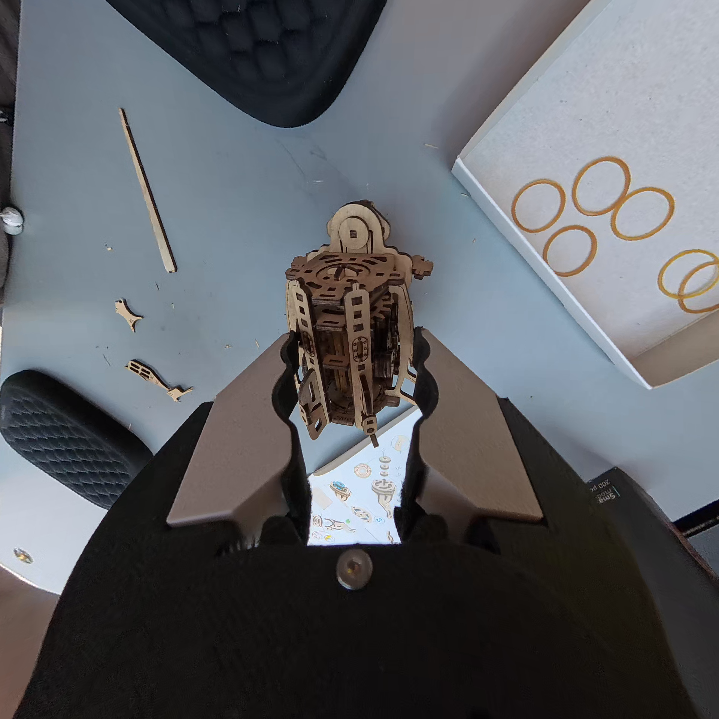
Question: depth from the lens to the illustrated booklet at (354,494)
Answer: 27.1 centimeters.

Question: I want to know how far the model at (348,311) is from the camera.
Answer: 11.7 centimeters.

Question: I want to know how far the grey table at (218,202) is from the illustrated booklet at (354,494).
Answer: 25.8 centimeters.

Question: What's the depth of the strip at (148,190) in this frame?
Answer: 21.8 centimeters.

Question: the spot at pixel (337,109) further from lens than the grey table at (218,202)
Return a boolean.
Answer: False

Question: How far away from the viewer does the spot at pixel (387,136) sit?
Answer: 17.9 centimeters.

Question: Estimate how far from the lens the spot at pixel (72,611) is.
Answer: 4.9 centimeters.

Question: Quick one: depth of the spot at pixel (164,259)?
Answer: 23.5 centimeters.

